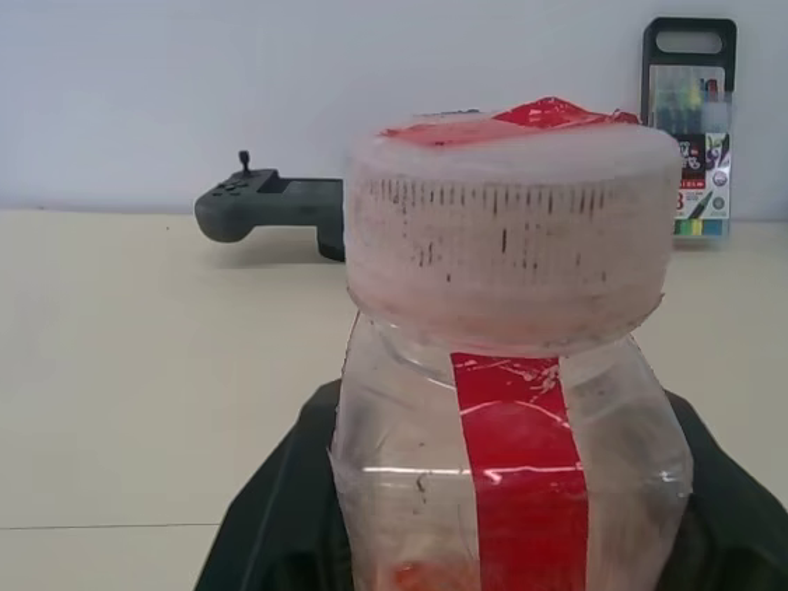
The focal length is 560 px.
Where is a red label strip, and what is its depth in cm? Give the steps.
Pixel: (518, 518)
Opposite edges: (478, 516), (587, 505)
Size in the image = √((587 - 478)² + (516 - 505)²) = 110 px
Physical size ≈ 1.1 cm
Depth = focal length · physical size / size in the image = 560 · 1.1 / 110 = 5.6 cm
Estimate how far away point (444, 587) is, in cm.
6.3
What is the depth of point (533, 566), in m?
0.060
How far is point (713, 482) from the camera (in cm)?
6.6
